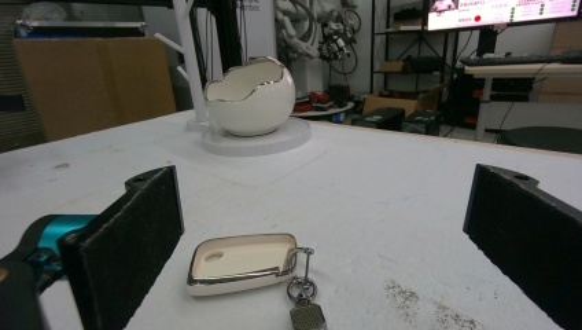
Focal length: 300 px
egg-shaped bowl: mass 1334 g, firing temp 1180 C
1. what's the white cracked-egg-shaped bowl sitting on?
a round white base
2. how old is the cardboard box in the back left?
Can't tell the box's age from a photo.
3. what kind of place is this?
a cluttered workshop or lab
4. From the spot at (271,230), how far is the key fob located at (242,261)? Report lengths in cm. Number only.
4.4
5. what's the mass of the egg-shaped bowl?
The egg-shaped bowl's mass is 1334 g.
